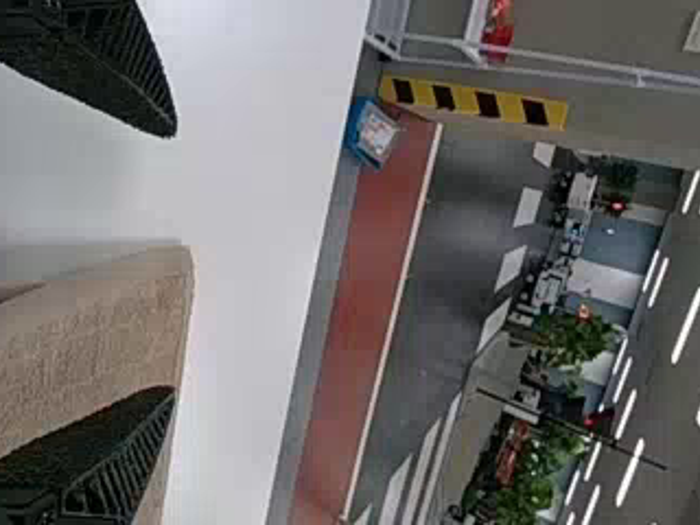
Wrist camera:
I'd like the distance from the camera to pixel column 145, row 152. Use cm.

That's 27.5 cm.

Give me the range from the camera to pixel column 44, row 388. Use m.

0.246 m, roughly.

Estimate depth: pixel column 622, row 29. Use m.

1.610 m.

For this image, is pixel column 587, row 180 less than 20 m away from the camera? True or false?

true

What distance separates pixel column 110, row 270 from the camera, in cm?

26.8 cm, roughly.

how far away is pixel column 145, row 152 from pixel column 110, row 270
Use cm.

~7.0 cm

